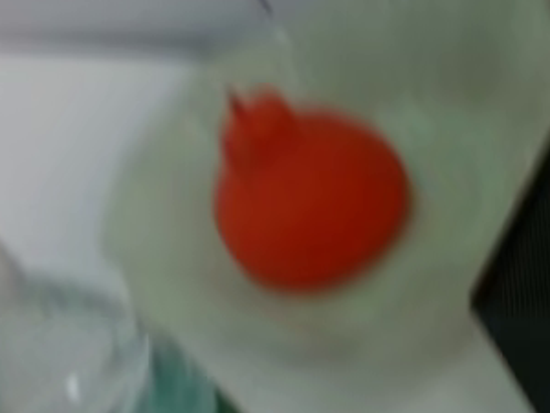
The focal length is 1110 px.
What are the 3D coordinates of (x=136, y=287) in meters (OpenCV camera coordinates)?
(-0.057, 0.034, 0.469)

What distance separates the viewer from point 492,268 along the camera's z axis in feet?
0.939

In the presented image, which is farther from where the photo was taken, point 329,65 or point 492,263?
point 329,65

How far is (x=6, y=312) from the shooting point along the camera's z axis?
0.980ft

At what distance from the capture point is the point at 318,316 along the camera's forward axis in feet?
1.491

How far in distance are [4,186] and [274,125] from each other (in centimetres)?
27.6

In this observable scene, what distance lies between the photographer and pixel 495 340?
288 mm

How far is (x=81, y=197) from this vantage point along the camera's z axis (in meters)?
0.628

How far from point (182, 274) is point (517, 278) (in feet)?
0.702

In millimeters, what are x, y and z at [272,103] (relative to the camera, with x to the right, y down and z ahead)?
(-1, -41, 455)

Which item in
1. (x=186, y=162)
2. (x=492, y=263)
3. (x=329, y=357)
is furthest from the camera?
(x=186, y=162)

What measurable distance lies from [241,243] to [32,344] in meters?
0.169

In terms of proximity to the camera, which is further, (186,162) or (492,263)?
(186,162)

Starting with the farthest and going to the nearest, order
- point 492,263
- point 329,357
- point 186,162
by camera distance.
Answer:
1. point 186,162
2. point 329,357
3. point 492,263

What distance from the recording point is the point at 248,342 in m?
0.467

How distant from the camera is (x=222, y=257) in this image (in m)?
0.490

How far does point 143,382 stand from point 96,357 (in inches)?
0.62

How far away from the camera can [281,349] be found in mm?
460

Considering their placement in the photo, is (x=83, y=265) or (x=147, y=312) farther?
(x=83, y=265)

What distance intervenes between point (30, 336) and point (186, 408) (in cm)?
5.1

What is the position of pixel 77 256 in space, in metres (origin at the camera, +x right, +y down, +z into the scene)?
(-0.101, 0.026, 0.589)

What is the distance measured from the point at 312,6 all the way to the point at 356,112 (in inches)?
2.11

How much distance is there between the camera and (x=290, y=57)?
54.1 centimetres
